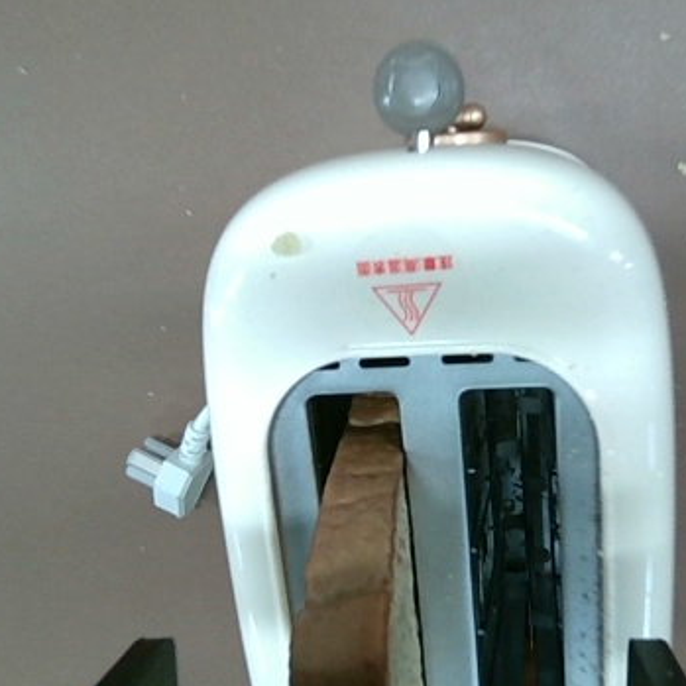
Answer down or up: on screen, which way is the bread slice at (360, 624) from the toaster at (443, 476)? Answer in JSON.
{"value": "down"}
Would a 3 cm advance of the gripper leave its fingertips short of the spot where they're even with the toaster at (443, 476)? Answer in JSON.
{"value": true}
